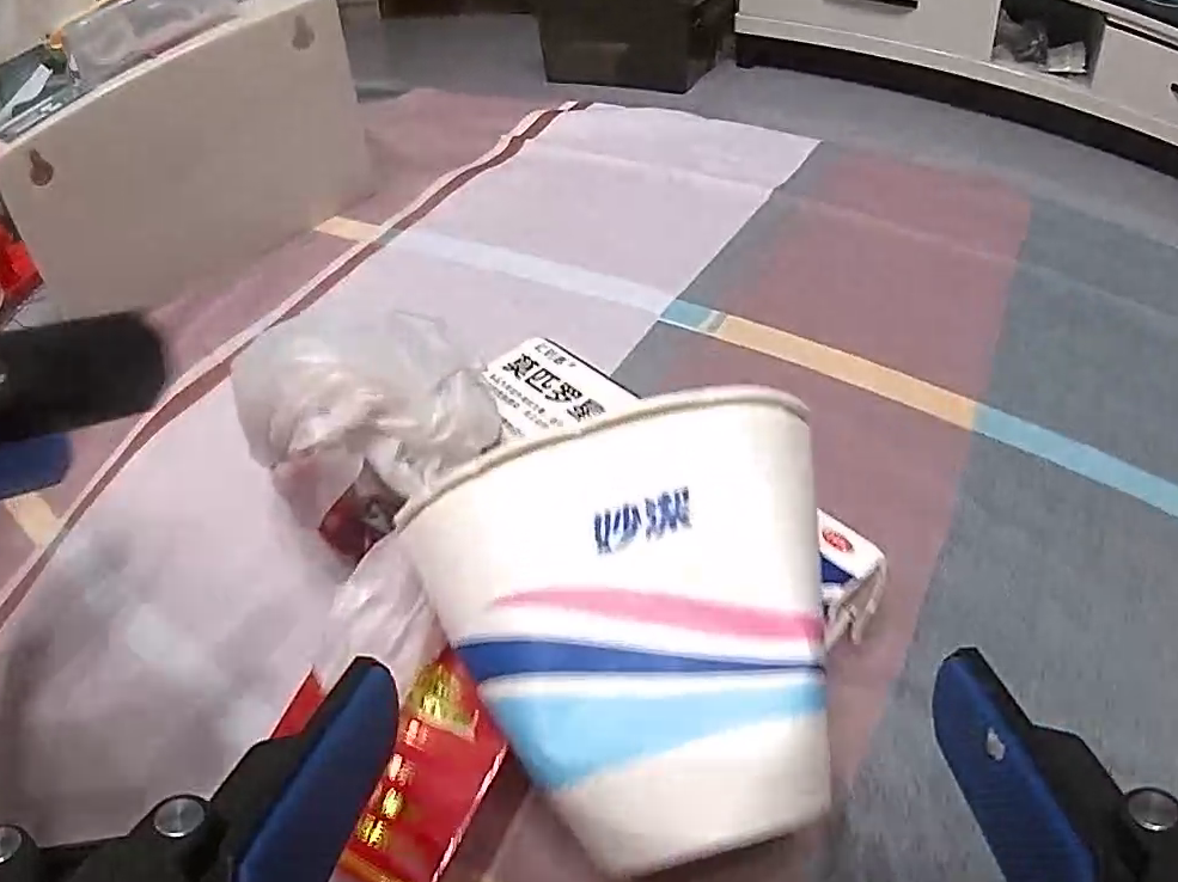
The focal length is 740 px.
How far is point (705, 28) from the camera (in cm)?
145.3
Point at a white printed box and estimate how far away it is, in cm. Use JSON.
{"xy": [562, 392], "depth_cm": 21.8}
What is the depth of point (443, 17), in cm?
215.3
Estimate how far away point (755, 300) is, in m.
0.28
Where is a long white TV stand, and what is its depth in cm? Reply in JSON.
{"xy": [1100, 56], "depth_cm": 122.6}
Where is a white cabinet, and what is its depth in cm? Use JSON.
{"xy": [194, 127], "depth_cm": 25.7}
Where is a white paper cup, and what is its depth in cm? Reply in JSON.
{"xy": [660, 642], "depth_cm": 13.1}
